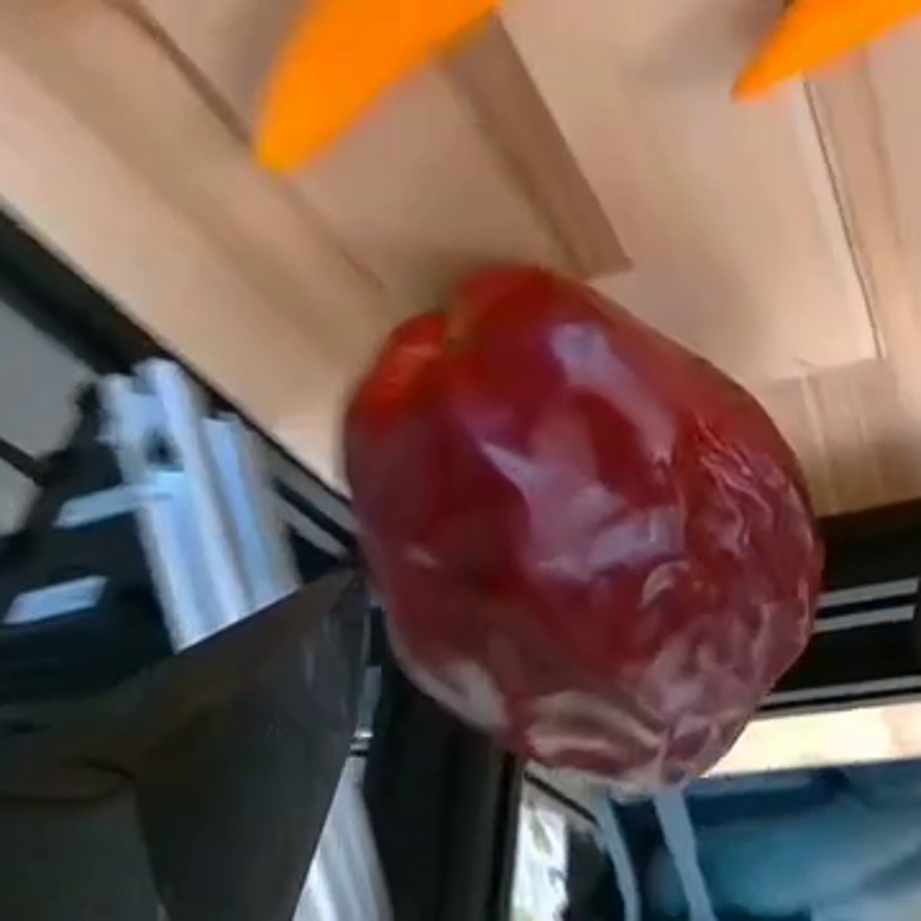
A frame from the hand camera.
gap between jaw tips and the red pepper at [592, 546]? About 12 millimeters straight-line.
